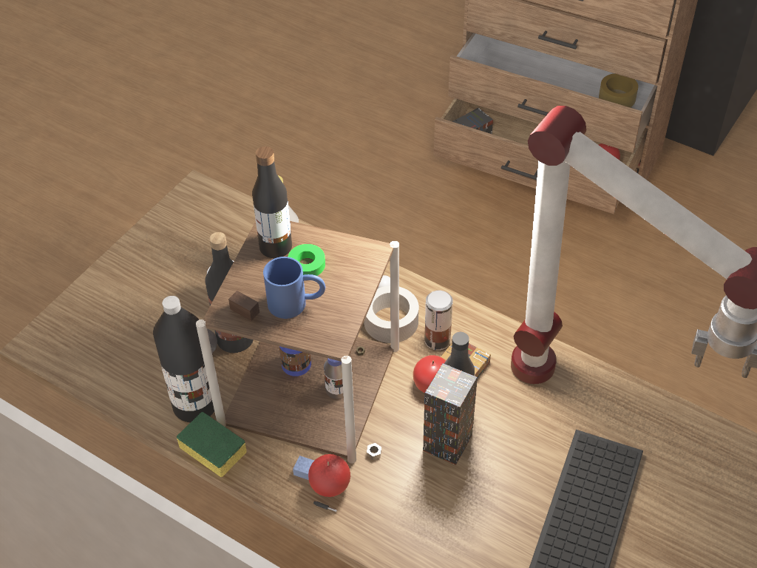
What size is the sponge @ (211, 444) along its longest edge? Reply in plain English. -> From one end to the other, the sponge @ (211, 444) is roughly 0.4 ft.
is the sponge @ (211, 444) over 0.14 ft wide
(Y/N) -> Y
